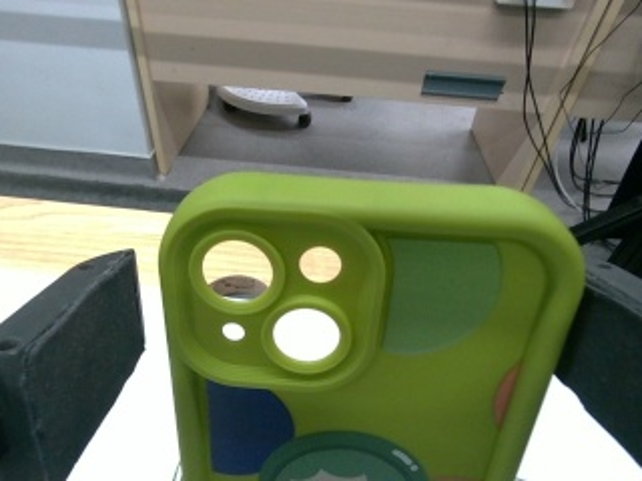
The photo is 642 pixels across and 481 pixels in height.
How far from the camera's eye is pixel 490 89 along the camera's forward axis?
47.70 inches

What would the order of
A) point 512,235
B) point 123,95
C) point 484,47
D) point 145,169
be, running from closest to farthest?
point 512,235 → point 484,47 → point 123,95 → point 145,169

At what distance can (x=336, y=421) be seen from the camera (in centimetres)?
9.5

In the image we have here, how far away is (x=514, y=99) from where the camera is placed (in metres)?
1.225

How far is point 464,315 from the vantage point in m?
0.083

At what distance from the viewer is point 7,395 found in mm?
53

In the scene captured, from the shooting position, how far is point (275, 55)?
119.1 cm

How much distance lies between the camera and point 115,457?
0.591ft

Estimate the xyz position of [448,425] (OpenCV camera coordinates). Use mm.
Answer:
(27, 40, 94)

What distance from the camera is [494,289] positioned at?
0.264 ft

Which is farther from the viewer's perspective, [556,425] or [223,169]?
[223,169]

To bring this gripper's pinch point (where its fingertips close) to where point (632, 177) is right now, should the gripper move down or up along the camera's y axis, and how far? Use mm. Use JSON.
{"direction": "up", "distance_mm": 154}

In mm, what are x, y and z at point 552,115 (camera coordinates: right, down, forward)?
(645, -351, 1246)

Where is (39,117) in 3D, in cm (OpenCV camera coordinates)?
(-89.3, -39.1, 132.5)

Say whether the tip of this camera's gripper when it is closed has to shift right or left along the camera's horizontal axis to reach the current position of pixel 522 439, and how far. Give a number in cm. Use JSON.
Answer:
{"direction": "right", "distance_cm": 3.9}

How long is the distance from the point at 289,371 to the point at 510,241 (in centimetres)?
4.8

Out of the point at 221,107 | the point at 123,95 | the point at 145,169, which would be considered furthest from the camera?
the point at 221,107

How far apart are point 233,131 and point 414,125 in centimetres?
77.4

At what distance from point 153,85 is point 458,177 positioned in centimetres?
108.1

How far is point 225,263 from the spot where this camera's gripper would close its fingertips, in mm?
200

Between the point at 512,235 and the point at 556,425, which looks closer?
the point at 512,235

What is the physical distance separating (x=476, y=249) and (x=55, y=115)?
156.2 cm

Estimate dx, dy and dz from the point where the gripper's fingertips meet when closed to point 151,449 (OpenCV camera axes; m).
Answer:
(-0.076, 0.084, 0.072)

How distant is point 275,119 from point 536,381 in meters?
1.873

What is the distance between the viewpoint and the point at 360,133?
1.809m

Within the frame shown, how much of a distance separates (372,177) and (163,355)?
1399mm

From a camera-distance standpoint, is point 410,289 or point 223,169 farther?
point 223,169
